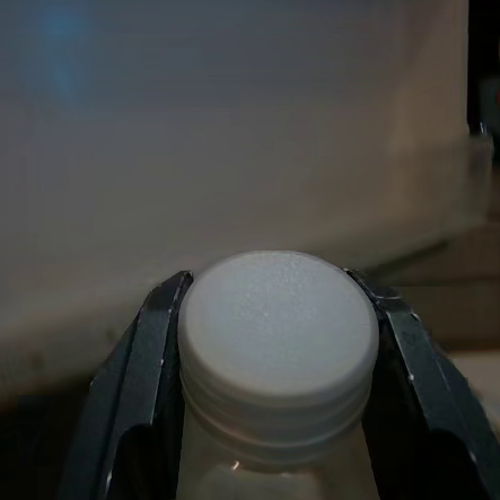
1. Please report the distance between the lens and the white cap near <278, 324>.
approx. 7.7 centimetres
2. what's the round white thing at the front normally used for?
closing a bottle
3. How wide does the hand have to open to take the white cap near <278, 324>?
approx. 3.2 centimetres
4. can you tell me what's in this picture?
a dark gripper is around the top of a capped container, with a big pale smooth surface behind it in dim light.
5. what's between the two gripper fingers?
a clear bottle with a white cap is between the gripper fingers.
